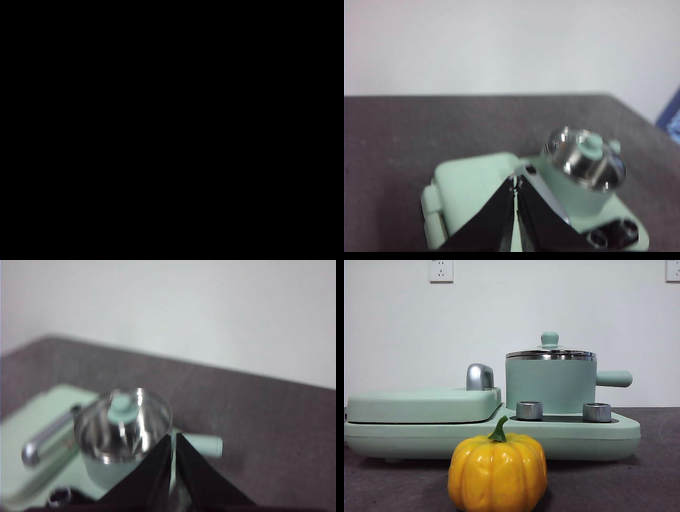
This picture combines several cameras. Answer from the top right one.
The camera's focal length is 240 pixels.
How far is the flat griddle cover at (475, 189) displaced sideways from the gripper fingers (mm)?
Left by 67 mm.
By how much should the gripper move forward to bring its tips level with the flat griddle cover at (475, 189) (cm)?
22.6 cm.
